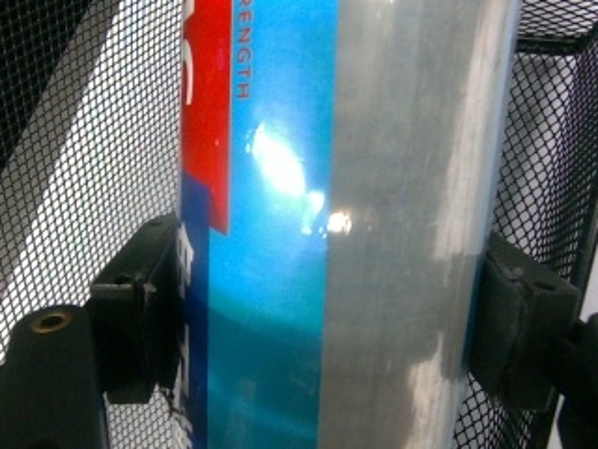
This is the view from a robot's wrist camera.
1. Please report the distance between the lens and the can at (x=324, y=225). Use cm. Format: JSON
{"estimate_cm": 5.1}
2. From this vantage point, how far off is the spot at (x=62, y=246)? Use cm. Format: JSON
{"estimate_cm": 22.7}
3. What's the depth to the spot at (x=554, y=191)? Use cm. Format: JSON
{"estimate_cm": 15.1}
4. How far from the camera would you say the spot at (x=96, y=305) is? Use cm. Format: JSON
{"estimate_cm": 6.5}
5. Figure out whether the spot at (x=75, y=277) or the spot at (x=98, y=320) is nearer the camera. Format: JSON
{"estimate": "spot at (x=98, y=320)"}
6. Camera-to-spot at (x=142, y=352) range? Use cm. Format: JSON
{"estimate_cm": 6.7}
7. Are the camera and the spot at (x=124, y=159) less than 10 centimetres apart? Format: JSON
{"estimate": false}
8. What's the straight distance from the can at (x=324, y=225) over to the spot at (x=98, y=320)? Use cm. Format: JSON
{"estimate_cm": 4.2}
